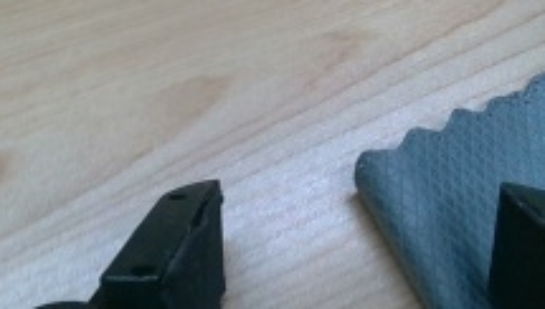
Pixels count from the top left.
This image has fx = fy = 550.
Check whether the distance from the camera to pixel (346, 16) exceeds 30 centimetres. Yes or no?

No.

What distance is there between pixel (275, 241) and pixel (211, 221)? Use a full sentence.

Pixel (275, 241) and pixel (211, 221) are 3 centimetres apart.

Tell me the distance from the camera to pixel (211, 221). Use a full sentence.

Pixel (211, 221) appears at a camera distance of 9 centimetres.

Checking: how far is pixel (384, 110) from my camera right now? Use a full sentence.

Looking through the camera, pixel (384, 110) is about 13 centimetres away.

How much more distant from the viewpoint is pixel (447, 8) than pixel (384, 183)? Use a full sentence.

The depth gap between pixel (384, 183) and the farther pixel (447, 8) is 3 centimetres.

the depth at pixel (204, 196)? Use a full sentence.

The z-distance from the camera to pixel (204, 196) is 9 centimetres.

In this picture, how far from the camera is pixel (275, 241)? Use a full sentence.

From where the picture was taken, pixel (275, 241) is about 11 centimetres away.

